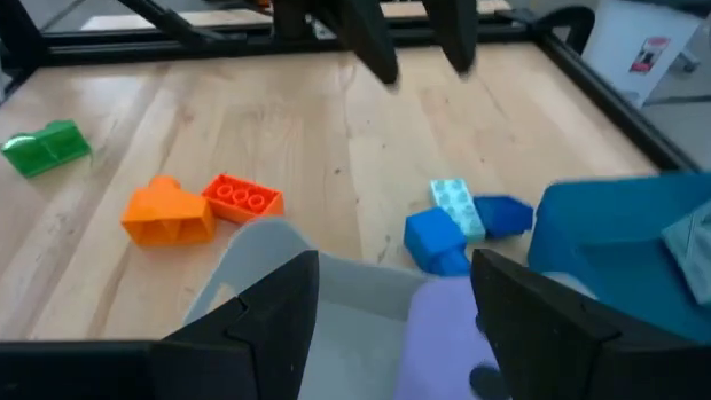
closer one? the point at (127, 230) / the point at (257, 39)
(1) the point at (257, 39)
(2) the point at (127, 230)
(2) the point at (127, 230)
Which one is closer to the lens, the point at (274, 291) or the point at (204, 92), in this image?
(1) the point at (274, 291)
(2) the point at (204, 92)
(1) the point at (274, 291)
whats closer to the camera the point at (59, 312) or the point at (299, 87)
(1) the point at (59, 312)
(2) the point at (299, 87)
(1) the point at (59, 312)
Camera distance of the point at (270, 210)?
(1) 0.672 m
(2) 0.307 m
(3) 0.141 m
(4) 1.471 m
(2) 0.307 m
Q: distance between the point at (274, 291) and the point at (127, 230)?
(1) 0.060 m
(2) 0.128 m
(3) 0.272 m
(3) 0.272 m
